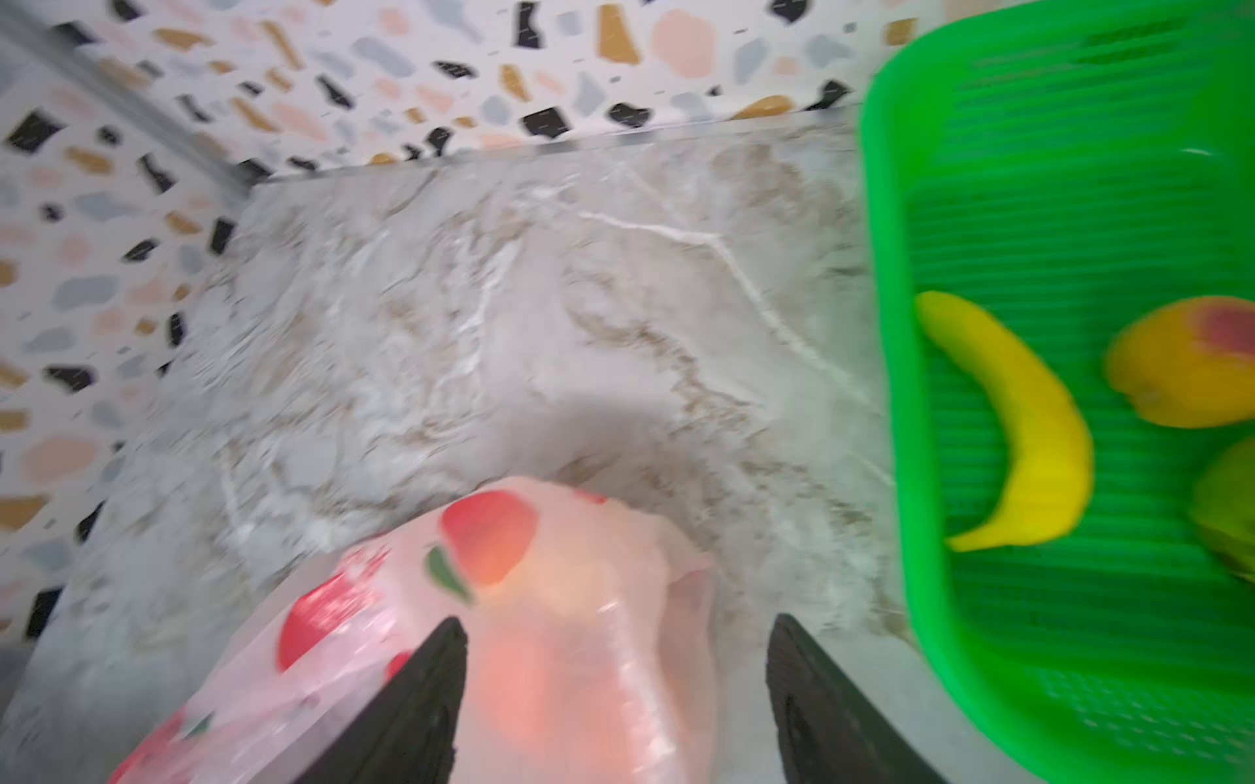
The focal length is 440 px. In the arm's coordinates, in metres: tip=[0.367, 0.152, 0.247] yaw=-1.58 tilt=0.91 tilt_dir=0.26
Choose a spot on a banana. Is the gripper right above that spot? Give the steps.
Banana: at (1031, 420)
Going straight down, the gripper lands at: (720, 600)
Offset right in the picture ≈ 0.183 m
Offset up in the picture ≈ 0.088 m
Picture right, in the arm's axes = (cos(yaw), sin(yaw)) = (cos(-1.58), sin(-1.58)) = (-0.009, -1.000)
Picture up, in the arm's axes = (-sin(yaw), cos(yaw)) = (1.000, -0.009)
Move = offset right × picture right + offset up × picture up = 0.183 × (-0.009, -1.000) + 0.088 × (1.000, -0.009) = (0.086, -0.184) m
New position = tip + move = (0.367, 0.152) + (0.086, -0.184) = (0.453, -0.032) m
Distance to move = √(0.086² + (-0.184)²) = 0.203 m
Lined up (within 0.02 m)? 0.203 ≥ 0.02, so no
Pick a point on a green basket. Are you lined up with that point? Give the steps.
Green basket: at (883, 272)
Going straight down, the gripper lands at: (720, 600)
Offset right in the picture ≈ 0.111 m
Offset up in the picture ≈ 0.154 m
Picture right, in the arm's axes = (cos(yaw), sin(yaw)) = (cos(-1.58), sin(-1.58)) = (-0.009, -1.000)
Picture up, in the arm's axes = (-sin(yaw), cos(yaw)) = (1.000, -0.009)
Move = offset right × picture right + offset up × picture up = 0.111 × (-0.009, -1.000) + 0.154 × (1.000, -0.009) = (0.153, -0.112) m
New position = tip + move = (0.367, 0.152) + (0.153, -0.112) = (0.520, 0.040) m
Distance to move = √(0.153² + (-0.112)²) = 0.190 m
Lined up (within 0.02 m)? 0.190 ≥ 0.02, so no
